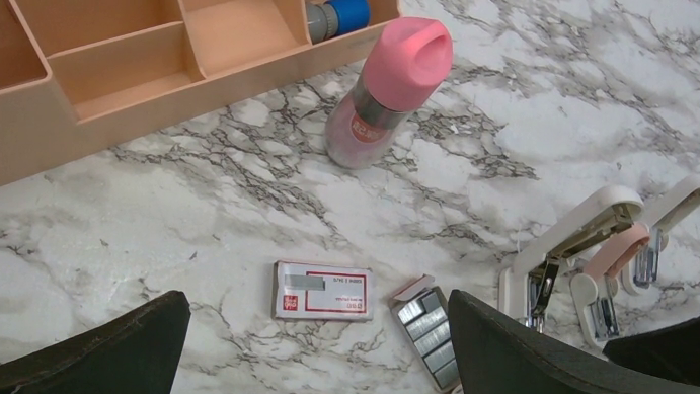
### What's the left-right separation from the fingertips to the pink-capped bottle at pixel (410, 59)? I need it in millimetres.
45 mm right

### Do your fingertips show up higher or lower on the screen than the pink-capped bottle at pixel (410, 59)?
Lower

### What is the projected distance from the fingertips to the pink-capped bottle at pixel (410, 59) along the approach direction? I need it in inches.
Around 5.2 in

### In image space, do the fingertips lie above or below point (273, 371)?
Above

